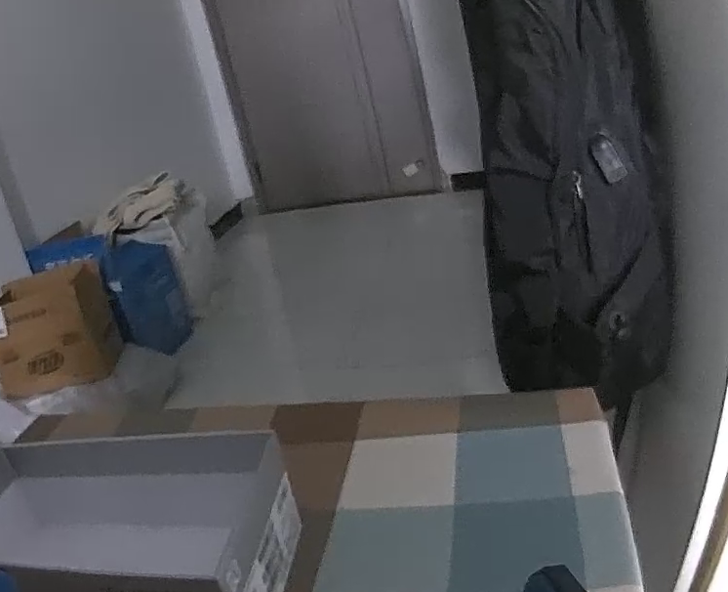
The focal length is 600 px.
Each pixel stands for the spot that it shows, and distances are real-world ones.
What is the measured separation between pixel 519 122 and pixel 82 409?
98.9 cm

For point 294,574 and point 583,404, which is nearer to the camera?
point 294,574

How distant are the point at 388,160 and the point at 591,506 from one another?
2.359 meters

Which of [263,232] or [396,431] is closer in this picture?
[396,431]

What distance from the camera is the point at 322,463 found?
34.6cm

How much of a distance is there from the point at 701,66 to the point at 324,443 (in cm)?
34.9

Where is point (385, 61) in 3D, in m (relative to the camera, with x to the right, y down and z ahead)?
(0.114, -0.970, 2.360)

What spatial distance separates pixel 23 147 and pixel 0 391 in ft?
2.172

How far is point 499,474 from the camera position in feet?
1.011

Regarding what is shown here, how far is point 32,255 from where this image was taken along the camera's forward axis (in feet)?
4.389

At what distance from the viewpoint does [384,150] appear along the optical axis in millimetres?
2519

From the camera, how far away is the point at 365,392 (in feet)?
3.960

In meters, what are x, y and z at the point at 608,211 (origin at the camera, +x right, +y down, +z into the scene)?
(0.195, -0.072, 0.450)

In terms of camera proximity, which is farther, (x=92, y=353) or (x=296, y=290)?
(x=296, y=290)

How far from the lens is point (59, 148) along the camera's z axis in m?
1.522

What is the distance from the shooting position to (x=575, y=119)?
0.429m

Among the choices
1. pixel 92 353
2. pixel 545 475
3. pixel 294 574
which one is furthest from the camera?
pixel 92 353

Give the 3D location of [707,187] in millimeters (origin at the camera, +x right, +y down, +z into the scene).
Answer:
(238, -83, 365)

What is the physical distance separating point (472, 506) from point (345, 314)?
127.9 centimetres

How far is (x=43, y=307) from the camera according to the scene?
1.094 meters

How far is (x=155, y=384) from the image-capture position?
1.250 meters

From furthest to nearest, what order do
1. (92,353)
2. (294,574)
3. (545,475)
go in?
(92,353) > (545,475) > (294,574)

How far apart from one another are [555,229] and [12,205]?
1355 mm
